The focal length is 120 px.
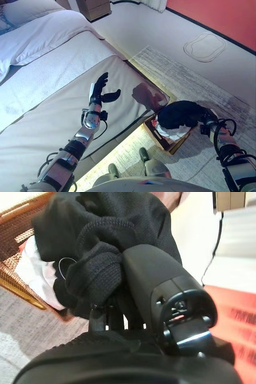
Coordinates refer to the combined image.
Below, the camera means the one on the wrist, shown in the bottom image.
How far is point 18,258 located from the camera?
418 mm

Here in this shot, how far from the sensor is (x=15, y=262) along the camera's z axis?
0.417 metres

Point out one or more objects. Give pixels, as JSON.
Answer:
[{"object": "black cloth", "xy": [100, 251]}]
